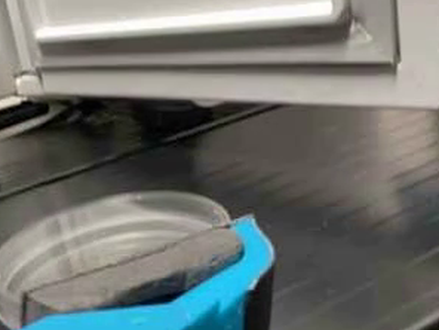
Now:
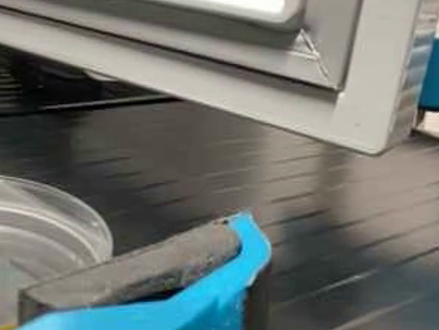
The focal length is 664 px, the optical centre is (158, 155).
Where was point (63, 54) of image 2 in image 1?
[170, 92]
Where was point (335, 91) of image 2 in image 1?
[393, 64]
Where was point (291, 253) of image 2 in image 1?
[389, 207]
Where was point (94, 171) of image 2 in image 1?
[215, 180]
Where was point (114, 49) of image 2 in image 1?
[209, 77]
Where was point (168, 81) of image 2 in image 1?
[255, 91]
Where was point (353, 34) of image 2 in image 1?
[394, 14]
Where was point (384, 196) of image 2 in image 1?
out of view
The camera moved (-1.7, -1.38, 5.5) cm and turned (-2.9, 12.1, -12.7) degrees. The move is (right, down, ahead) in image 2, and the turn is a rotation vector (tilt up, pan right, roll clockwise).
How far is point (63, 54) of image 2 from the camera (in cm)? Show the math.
In image 1: (170, 92)
Lens distortion: small
Without the rotation = (170, 92) rotated by (2.9, -12.1, 12.7) degrees = (47, 45)
Shift in x = 47 - 63 = -16 px
Pixels from centre = 47 - 158 = -111 px
Depth = (focal length * move right - pixels from centre * move ahead) / shift = (664 * (-1.7) - (-111) * 5.5) / (-16) = (-1128.8 - (-610.5)) / (-16) = -518.3 / (-16) = 32.4 cm
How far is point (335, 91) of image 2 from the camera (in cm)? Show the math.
In image 1: (393, 64)
Lens distortion: small
Without the rotation = (393, 64) rotated by (2.9, -12.1, 12.7) degrees = (263, 72)
Shift in x = 263 - 335 = -72 px
Pixels from centre = 263 - 158 = 105 px
Depth = (focal length * move right - pixels from centre * move ahead) / shift = (664 * (-1.7) - 105 * 5.5) / (-72) = (-1128.8 - 577.5) / (-72) = -1706.3 / (-72) = 23.7 cm
